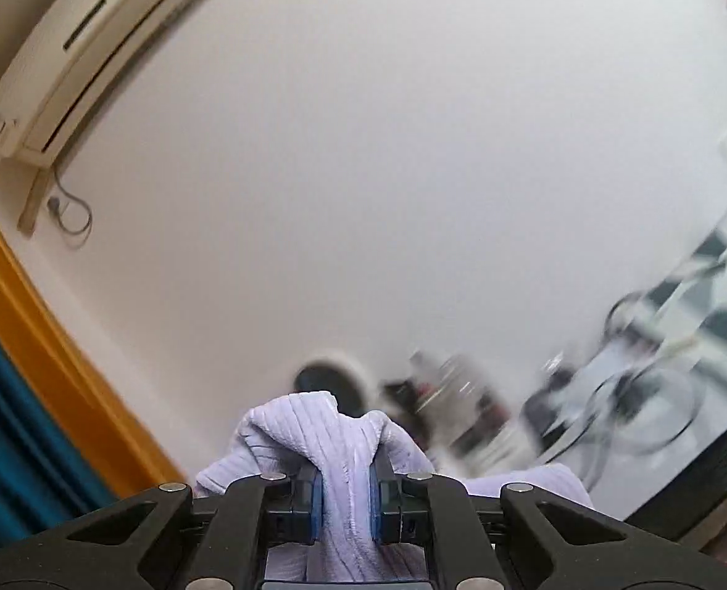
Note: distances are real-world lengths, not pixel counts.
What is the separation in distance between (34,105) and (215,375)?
881mm

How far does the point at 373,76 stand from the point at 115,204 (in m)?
0.73

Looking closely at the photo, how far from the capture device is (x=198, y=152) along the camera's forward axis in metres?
1.05

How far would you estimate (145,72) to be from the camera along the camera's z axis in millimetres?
1025

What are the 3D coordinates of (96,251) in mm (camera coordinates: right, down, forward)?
(-721, -133, 1101)

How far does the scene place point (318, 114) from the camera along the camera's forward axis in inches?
39.93

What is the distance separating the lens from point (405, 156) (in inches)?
40.05

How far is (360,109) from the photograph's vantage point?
39.61 inches

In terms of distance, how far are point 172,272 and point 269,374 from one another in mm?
358

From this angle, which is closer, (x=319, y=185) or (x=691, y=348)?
(x=691, y=348)

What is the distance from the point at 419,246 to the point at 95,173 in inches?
34.68

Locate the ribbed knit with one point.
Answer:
[346, 471]

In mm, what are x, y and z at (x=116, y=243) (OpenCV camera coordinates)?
(-651, -149, 1093)

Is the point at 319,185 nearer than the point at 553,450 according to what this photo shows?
No

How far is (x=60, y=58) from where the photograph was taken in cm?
86.1

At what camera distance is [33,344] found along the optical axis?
81.7 cm

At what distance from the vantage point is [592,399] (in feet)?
3.03
